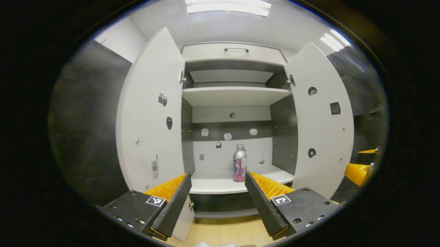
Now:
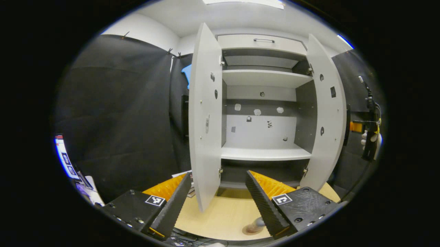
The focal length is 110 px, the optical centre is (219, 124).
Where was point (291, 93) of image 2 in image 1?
[265, 112]
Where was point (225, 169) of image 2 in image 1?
[197, 200]
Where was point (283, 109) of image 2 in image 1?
[257, 130]
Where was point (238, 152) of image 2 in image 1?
[208, 186]
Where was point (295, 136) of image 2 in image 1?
[272, 157]
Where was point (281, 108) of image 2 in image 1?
[254, 129]
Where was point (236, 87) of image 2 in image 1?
[202, 109]
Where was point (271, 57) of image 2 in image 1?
[243, 71]
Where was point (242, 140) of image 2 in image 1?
[212, 168]
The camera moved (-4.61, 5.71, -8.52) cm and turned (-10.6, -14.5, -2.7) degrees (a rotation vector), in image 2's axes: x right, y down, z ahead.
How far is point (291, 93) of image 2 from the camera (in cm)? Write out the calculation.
In image 1: (265, 112)
Lens distortion: too large to triangulate
Depth by eye ≈ 60.8 cm
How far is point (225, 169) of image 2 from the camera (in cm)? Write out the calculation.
In image 1: (197, 200)
Lens distortion: too large to triangulate
Depth by eye ≈ 66.6 cm
